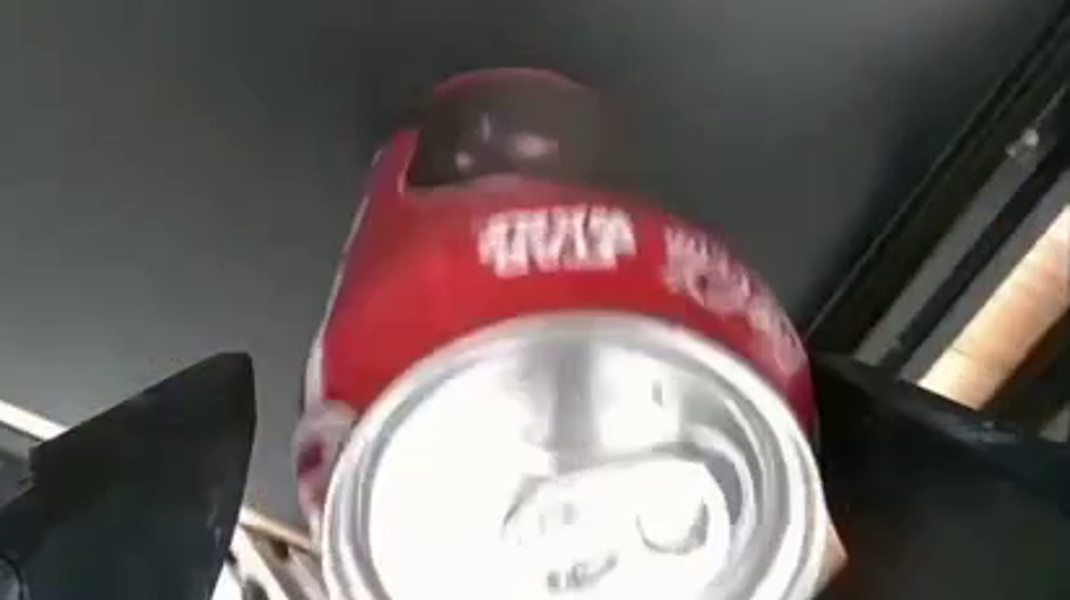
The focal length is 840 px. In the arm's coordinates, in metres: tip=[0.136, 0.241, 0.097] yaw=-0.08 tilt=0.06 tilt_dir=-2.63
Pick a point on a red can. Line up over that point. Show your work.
Red can: at (564, 455)
Going straight down, the gripper lands at: (526, 391)
Gap right in the image ≈ 0.002 m
Gap up in the image ≈ 0.008 m (measured in the arm's xy plane; from this camera angle, the point appears below the landing spot)
Image right, in the arm's axes = (cos(yaw), sin(yaw)) = (cos(-0.08), sin(-0.08)) = (0.997, -0.080)
Image up, in the arm's axes = (-sin(yaw), cos(yaw)) = (0.080, 0.997)
Move = gap right * image right + gap up * image up = 0.002 * (0.997, -0.080) + 0.008 * (0.080, 0.997) = (0.003, 0.008) m
Target = tip + move = (0.136, 0.241) + (0.003, 0.008) = (0.139, 0.249) m
Distance to move = sqrt(0.003^2 + 0.008^2) = 0.009 m
Lined up to begin with (within 0.02 m)? 0.009 < 0.02, so yes
